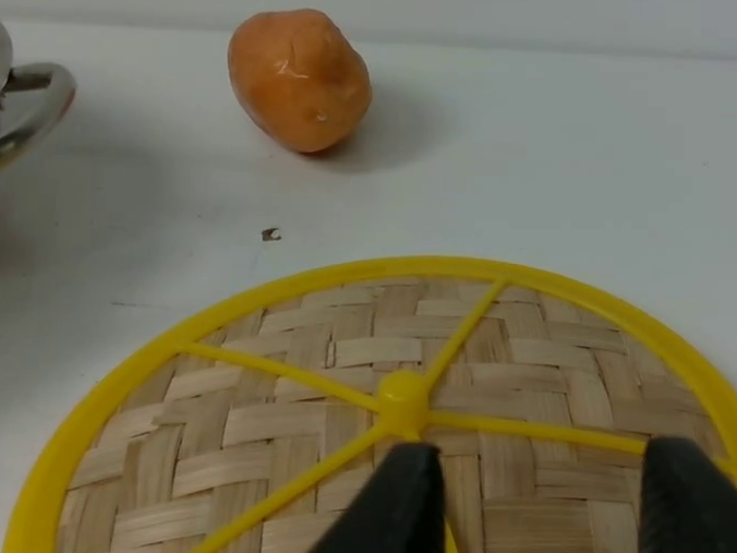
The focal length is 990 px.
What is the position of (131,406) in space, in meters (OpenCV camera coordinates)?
(-0.074, 0.041, 0.331)

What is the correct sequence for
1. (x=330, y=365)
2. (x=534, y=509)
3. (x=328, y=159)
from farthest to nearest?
(x=328, y=159)
(x=330, y=365)
(x=534, y=509)

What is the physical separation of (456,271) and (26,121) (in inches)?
6.20

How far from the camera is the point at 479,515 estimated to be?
0.878ft

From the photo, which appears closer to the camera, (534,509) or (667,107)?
(534,509)

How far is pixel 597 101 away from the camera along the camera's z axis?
0.53 meters

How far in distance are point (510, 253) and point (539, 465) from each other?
0.15 m

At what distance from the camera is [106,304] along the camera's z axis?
407 mm

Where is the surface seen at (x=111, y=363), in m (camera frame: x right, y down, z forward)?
(-0.092, 0.031, 0.378)

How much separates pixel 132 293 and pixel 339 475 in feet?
0.54

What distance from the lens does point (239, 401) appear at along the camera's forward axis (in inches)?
12.43

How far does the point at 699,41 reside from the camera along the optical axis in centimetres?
55.9

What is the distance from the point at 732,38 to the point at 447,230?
24.4 cm

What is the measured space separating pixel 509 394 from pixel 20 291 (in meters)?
0.21

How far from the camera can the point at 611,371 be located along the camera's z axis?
1.044ft

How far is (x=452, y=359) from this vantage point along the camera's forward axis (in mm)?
321

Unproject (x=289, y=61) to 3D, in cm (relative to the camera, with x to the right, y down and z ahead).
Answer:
(-3.5, -9.7, 45.3)

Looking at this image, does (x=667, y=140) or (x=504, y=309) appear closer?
(x=504, y=309)

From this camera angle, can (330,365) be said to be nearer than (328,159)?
Yes

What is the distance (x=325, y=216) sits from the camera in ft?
1.47

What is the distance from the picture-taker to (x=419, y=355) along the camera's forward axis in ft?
1.06

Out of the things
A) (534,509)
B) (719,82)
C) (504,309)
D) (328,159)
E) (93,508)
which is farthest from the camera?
(719,82)

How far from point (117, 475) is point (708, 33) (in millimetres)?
418
